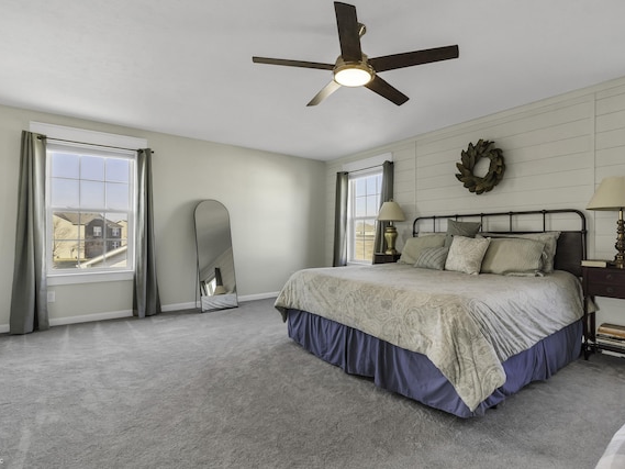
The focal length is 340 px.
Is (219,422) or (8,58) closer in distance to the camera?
(219,422)

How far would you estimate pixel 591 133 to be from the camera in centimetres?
314

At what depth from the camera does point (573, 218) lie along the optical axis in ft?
10.7

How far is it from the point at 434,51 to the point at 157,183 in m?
4.03

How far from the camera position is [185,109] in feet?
12.7

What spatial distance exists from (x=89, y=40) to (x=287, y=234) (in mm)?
3986

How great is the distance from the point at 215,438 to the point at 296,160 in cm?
492

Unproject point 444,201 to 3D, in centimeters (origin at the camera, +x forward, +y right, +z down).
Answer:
(441, 174, -43)

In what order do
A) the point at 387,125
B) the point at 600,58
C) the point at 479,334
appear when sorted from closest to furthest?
1. the point at 479,334
2. the point at 600,58
3. the point at 387,125

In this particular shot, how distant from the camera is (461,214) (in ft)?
13.8

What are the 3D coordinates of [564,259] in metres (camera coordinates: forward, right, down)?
(3.27, 2.47, 0.25)

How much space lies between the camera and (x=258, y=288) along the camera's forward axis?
18.9 ft

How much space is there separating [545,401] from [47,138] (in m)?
5.46

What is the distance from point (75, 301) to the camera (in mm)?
4242

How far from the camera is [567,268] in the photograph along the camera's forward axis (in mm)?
3236

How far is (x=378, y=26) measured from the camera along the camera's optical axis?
7.56 ft

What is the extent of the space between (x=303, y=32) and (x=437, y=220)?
2.99 m

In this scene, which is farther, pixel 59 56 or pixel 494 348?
pixel 59 56

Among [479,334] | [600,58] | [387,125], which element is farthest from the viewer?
[387,125]

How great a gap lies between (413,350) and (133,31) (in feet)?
9.54

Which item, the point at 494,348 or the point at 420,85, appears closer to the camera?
the point at 494,348

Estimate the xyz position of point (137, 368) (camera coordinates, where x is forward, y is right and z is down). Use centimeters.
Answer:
(283, -144, 110)

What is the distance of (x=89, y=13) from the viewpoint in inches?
88.2
